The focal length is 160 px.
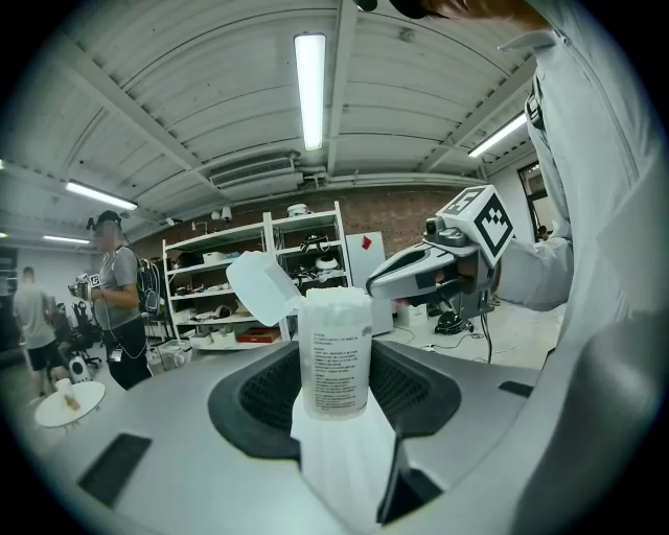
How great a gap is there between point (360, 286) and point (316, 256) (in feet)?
3.219

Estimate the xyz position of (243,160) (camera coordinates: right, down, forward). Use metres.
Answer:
(-1.427, -1.643, 2.057)

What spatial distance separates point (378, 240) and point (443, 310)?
1.924m

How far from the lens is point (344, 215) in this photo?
296.4 centimetres

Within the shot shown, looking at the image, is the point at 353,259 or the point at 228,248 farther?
the point at 228,248

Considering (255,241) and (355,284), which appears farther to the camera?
(255,241)

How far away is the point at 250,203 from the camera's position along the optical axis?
9.237ft

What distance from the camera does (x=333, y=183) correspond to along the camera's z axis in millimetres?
2687

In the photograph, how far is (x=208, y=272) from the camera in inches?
104.96

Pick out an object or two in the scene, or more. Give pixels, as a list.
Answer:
- cotton swab container [335,356]

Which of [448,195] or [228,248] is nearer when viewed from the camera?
[228,248]

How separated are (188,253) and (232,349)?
74.98 inches

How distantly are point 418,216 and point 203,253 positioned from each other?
4542 millimetres

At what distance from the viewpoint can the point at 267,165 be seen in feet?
6.768

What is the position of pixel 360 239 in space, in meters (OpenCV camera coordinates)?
(0.393, -0.351, 2.282)

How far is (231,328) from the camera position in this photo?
2.220 meters

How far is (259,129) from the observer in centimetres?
157.3

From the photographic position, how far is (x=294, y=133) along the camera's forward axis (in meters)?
1.800
